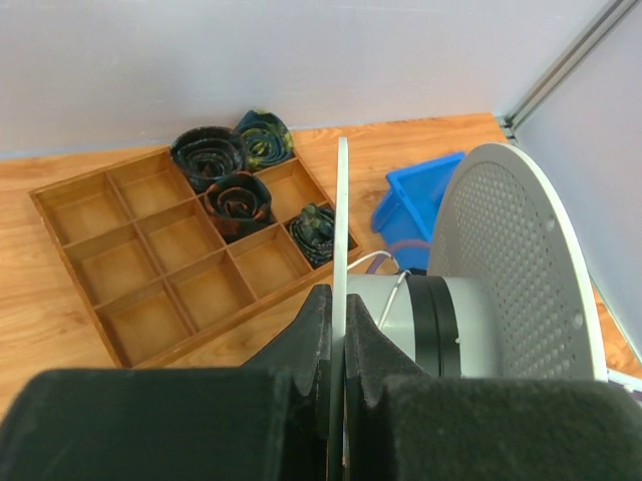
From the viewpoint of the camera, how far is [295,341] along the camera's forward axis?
3.76 inches

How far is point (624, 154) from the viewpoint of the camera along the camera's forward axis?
756 mm

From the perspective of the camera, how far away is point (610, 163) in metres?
0.782

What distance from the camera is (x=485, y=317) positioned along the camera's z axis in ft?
0.516

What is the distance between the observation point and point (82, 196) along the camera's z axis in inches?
23.24

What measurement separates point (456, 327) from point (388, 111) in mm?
695

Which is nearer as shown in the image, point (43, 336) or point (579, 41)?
point (43, 336)

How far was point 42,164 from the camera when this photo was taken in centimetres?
60.6

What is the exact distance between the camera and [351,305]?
12.4 centimetres

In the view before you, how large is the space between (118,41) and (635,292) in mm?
931

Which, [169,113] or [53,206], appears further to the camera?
[169,113]

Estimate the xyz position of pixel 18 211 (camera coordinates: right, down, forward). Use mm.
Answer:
(-387, -37, 569)

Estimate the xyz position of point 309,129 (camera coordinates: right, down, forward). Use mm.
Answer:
(-19, -193, 760)

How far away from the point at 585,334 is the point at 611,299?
2.938 ft

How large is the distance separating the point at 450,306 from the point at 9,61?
549mm

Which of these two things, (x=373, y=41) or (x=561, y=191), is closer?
(x=373, y=41)

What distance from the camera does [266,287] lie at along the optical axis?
0.604 metres
